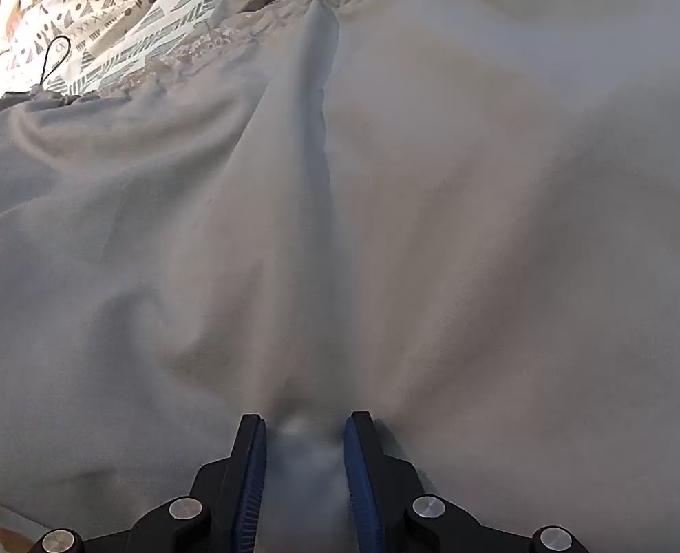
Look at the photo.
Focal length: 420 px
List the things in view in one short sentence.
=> A large piece of grey cloth, a patterned fabric behind it, a thin dark cord loop and two black and blue gripper fingers are in view.
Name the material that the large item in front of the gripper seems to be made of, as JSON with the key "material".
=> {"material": "fabric"}
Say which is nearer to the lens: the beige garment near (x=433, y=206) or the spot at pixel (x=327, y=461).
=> The spot at pixel (x=327, y=461).
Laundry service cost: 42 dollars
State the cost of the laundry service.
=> 42 dollars
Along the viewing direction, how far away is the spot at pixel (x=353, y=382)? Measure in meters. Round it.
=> 0.11 meters.
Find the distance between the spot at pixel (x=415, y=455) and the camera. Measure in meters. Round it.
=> 0.10 meters.
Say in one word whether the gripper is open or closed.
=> Open
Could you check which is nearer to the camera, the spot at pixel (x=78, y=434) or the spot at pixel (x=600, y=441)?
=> The spot at pixel (x=600, y=441).
